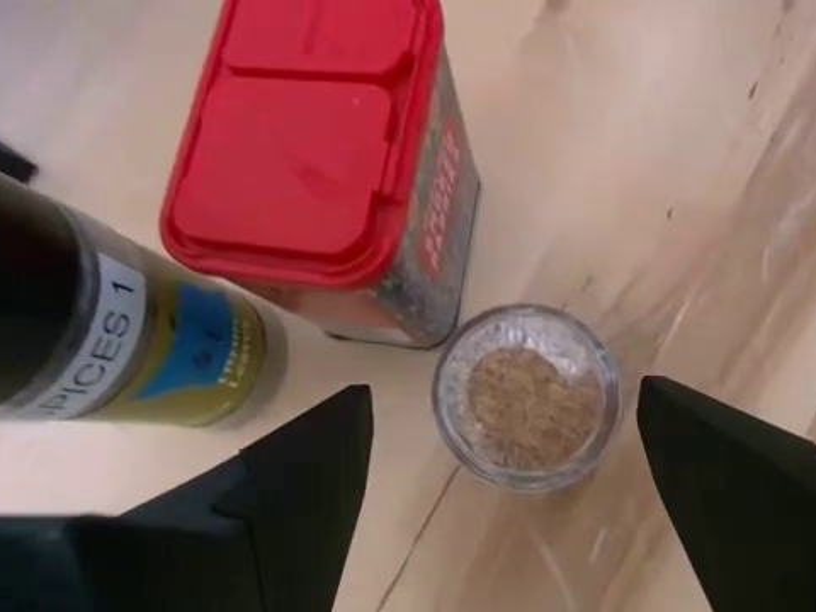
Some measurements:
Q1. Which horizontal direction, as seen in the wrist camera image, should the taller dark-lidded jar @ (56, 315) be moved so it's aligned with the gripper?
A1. right

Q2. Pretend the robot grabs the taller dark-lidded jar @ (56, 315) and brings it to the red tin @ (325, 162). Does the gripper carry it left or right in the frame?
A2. right

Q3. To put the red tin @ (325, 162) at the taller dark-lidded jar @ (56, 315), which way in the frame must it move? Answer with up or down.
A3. down

